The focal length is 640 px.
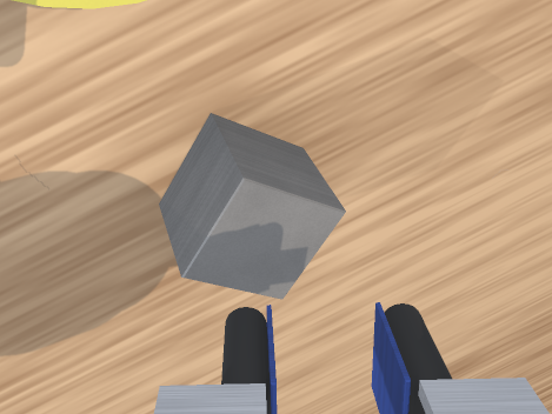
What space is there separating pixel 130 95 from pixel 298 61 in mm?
62

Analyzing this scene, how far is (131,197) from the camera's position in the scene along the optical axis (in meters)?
0.247

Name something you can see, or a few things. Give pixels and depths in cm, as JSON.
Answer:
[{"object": "cube", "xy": [247, 209], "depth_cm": 21.1}]

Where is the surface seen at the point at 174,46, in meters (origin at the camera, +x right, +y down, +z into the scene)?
(-0.034, -0.054, 0.215)

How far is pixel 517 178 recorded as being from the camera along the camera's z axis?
1.027 feet

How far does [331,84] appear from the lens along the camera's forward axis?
0.245 meters

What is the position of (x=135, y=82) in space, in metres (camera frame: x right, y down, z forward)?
(-0.048, -0.043, 0.219)

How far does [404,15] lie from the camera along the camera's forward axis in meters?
0.238

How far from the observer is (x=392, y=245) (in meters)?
0.313

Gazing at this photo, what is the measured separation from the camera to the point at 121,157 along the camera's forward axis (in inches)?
9.23

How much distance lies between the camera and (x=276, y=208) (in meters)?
0.215

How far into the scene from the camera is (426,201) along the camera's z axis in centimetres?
30.2
